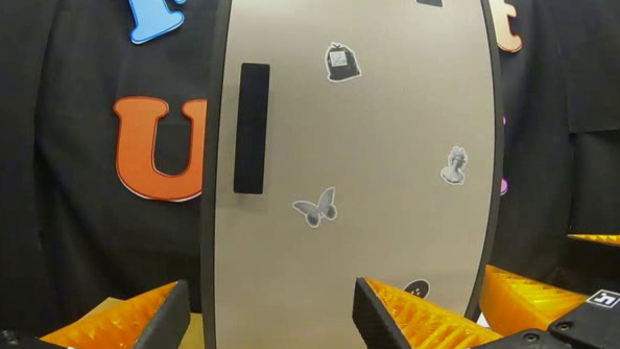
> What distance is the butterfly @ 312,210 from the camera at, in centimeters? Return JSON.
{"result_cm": 36.8}
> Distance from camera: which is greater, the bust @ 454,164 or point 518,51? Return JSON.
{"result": "point 518,51"}
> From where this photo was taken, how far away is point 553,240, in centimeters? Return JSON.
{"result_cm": 97.9}
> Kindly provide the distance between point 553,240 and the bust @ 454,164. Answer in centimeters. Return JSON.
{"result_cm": 98.7}
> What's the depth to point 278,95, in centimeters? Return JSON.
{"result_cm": 35.5}
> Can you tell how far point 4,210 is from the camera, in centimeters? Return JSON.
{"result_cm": 58.0}
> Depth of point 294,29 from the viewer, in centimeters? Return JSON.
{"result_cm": 35.4}
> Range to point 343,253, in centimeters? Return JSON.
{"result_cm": 37.6}
